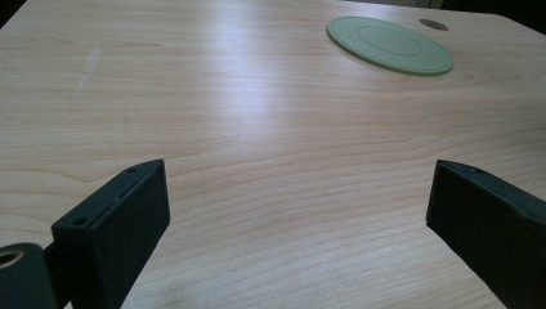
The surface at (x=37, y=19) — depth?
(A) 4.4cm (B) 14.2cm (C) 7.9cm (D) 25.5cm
(D) 25.5cm

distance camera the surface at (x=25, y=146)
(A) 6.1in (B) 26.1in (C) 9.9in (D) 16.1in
(A) 6.1in

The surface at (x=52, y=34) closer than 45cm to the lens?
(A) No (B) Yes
(B) Yes

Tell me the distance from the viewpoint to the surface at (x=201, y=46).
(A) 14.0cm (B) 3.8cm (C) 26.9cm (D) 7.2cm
(C) 26.9cm

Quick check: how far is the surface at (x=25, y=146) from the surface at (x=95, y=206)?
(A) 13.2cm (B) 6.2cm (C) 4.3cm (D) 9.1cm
(A) 13.2cm

